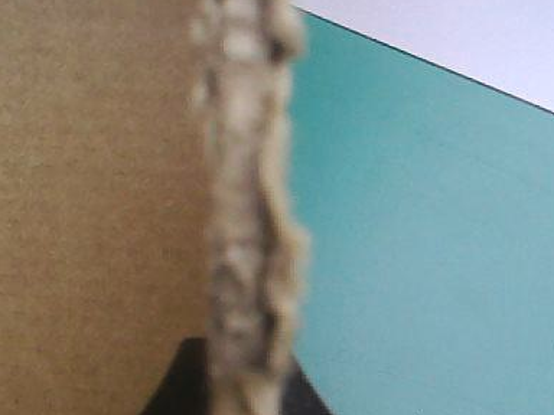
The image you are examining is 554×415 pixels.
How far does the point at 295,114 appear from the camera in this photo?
1.561ft

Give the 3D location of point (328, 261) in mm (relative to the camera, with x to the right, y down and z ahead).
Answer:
(30, 32, 425)

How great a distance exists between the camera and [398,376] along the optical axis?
1.290 feet

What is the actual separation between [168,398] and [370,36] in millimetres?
441

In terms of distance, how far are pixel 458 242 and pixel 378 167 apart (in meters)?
0.067

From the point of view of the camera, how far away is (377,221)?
437 millimetres

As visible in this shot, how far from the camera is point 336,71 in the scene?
0.491 m

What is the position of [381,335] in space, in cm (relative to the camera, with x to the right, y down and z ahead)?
(5.8, 7.1, 40.4)

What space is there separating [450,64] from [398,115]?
0.056m

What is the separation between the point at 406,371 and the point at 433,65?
212mm

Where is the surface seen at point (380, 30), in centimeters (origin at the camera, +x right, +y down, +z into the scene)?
(7.2, -12.4, 50.6)

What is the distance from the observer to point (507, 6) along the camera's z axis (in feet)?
1.684

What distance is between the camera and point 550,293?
0.413m

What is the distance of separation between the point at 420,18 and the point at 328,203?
0.162 meters

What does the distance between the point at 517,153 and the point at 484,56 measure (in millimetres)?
77

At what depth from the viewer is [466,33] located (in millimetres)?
503

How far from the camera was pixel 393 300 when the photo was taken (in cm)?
41.3

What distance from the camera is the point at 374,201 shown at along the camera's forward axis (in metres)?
0.444
